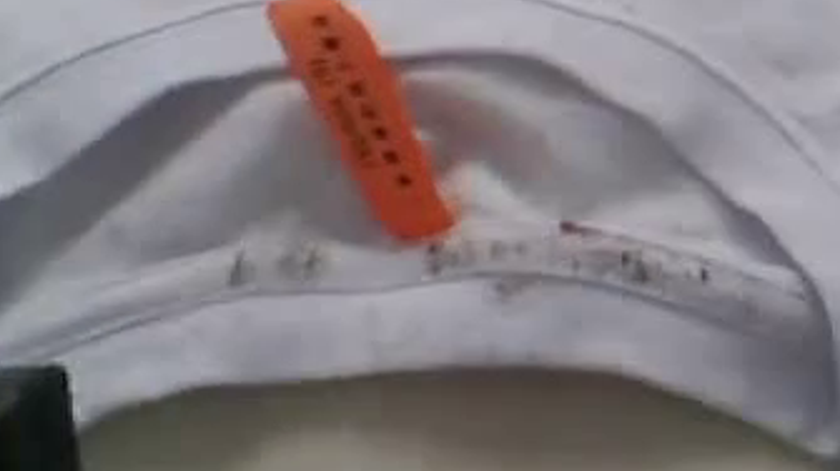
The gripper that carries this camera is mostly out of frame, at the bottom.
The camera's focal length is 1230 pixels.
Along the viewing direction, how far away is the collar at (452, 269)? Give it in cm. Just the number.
22.8
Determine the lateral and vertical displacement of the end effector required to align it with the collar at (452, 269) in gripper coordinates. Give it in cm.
left by 1.0, down by 3.3
